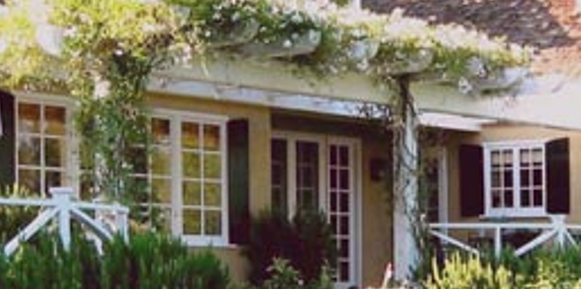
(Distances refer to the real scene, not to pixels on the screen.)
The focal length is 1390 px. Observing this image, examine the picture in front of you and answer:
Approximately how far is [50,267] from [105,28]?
3.01 meters

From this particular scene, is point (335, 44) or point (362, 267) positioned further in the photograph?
point (362, 267)

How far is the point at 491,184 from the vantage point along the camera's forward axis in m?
20.3

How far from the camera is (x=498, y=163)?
20261 millimetres

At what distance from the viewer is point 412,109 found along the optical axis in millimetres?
15613

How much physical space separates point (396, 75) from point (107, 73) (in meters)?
3.78

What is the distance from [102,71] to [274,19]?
163cm

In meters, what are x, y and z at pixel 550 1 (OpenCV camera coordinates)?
(4.01, -2.22, 21.37)

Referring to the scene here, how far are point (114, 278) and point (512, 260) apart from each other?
5.68 metres

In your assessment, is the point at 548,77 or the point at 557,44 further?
the point at 557,44

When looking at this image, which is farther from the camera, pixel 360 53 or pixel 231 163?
pixel 231 163

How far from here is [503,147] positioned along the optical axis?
2016cm

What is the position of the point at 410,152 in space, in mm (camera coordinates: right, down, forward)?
(1354, 88, 15703)

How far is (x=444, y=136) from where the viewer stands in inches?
824

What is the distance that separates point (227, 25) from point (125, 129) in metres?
1.34

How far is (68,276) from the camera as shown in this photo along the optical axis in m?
10.0

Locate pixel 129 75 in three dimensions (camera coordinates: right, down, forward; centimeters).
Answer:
(-145, -62, 1281)

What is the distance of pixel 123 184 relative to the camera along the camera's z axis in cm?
1278

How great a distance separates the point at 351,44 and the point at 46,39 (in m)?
3.04

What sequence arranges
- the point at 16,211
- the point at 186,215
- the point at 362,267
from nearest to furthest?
the point at 16,211
the point at 186,215
the point at 362,267

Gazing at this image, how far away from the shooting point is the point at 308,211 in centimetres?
1738

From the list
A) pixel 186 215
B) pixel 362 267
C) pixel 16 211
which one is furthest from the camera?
pixel 362 267

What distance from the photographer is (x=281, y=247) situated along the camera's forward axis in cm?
1692
